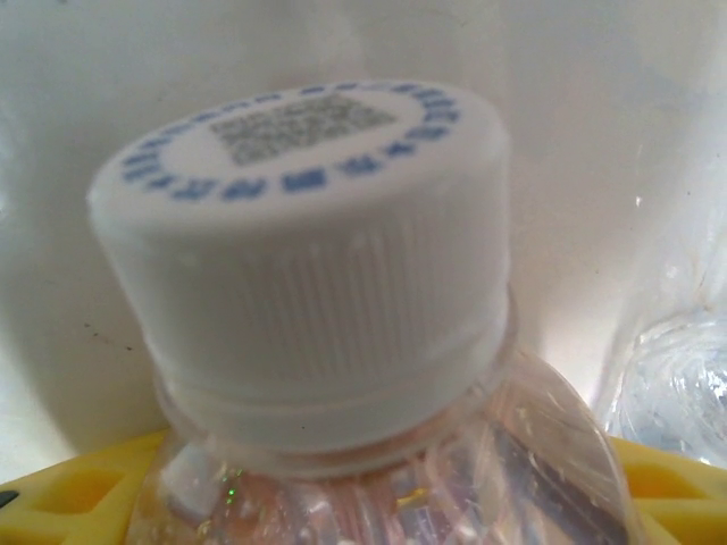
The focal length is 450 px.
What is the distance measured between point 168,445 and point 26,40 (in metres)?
0.062

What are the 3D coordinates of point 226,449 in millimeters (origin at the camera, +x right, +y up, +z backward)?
(-21, -27, -67)

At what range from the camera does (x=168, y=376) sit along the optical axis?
6.5 cm

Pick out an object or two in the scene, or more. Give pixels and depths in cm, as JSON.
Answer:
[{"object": "white cap", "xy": [307, 250], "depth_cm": 5.3}]

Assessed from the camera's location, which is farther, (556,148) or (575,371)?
(575,371)

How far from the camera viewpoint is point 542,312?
95 mm

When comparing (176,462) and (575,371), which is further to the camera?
(575,371)

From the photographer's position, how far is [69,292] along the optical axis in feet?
0.200

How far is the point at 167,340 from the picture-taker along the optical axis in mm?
60

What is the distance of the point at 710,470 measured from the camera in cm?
6.6

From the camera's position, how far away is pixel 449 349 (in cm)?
6.7

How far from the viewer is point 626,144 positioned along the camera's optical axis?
0.079 meters

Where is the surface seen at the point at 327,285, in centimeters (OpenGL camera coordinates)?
(-0.4, -0.2, -5.5)

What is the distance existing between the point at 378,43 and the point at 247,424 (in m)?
0.055

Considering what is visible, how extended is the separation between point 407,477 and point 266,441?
21 millimetres

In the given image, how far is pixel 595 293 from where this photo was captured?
98mm

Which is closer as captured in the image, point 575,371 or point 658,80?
point 658,80
